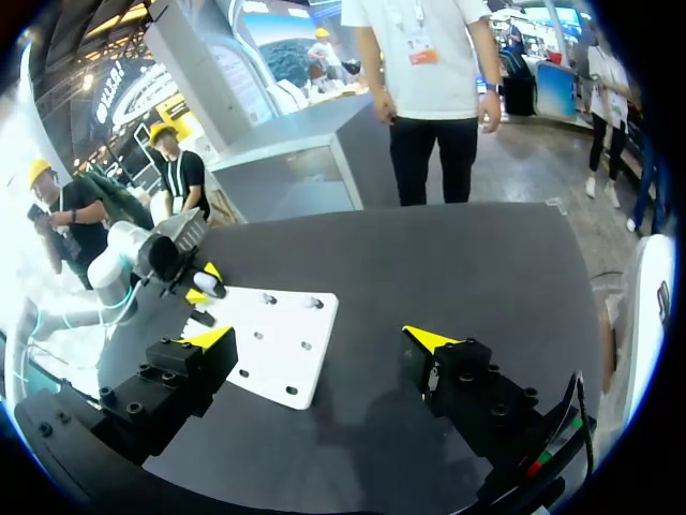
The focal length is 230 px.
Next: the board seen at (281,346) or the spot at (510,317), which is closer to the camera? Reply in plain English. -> That would be the spot at (510,317).
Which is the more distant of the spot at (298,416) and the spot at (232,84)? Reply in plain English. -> The spot at (232,84) sits farther back.
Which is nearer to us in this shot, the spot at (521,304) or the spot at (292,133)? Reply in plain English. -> It looks like the spot at (521,304) is nearer.
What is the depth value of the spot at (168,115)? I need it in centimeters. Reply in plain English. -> The depth is 307.8 cm.
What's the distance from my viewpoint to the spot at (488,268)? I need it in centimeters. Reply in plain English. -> The camera is 24.1 cm from the spot at (488,268).
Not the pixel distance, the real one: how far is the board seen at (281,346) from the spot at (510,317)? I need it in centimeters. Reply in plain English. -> About 29.1 cm, straight-line.
